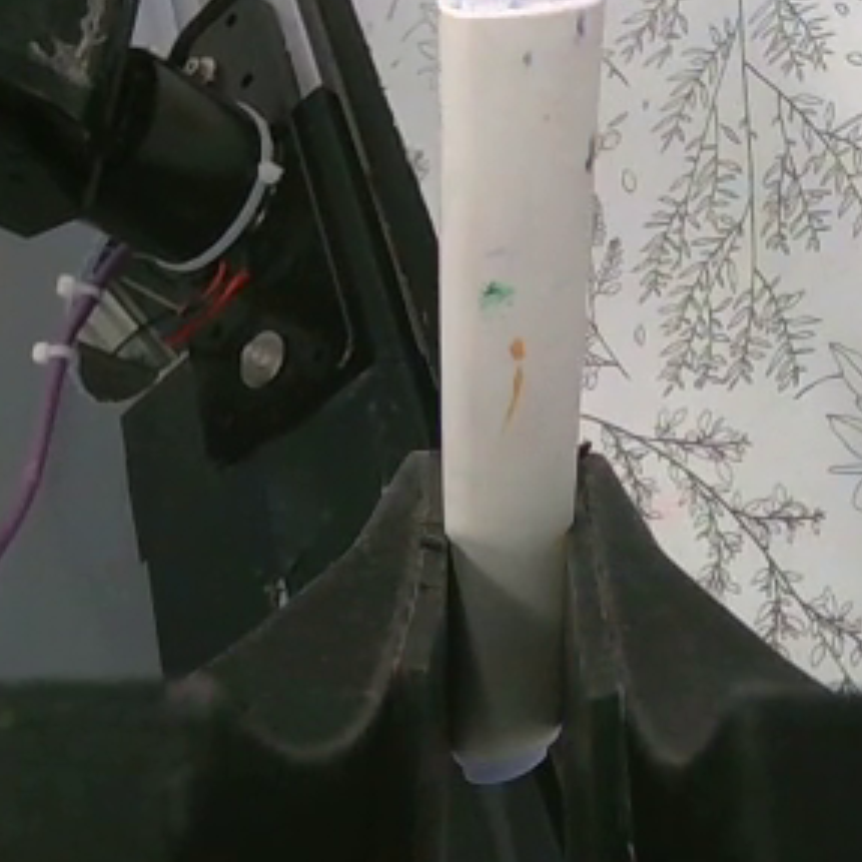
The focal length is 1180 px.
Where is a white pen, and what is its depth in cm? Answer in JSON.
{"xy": [521, 289], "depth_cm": 10.0}
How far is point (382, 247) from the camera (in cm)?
38.9
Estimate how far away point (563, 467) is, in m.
0.111
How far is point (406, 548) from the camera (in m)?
0.108
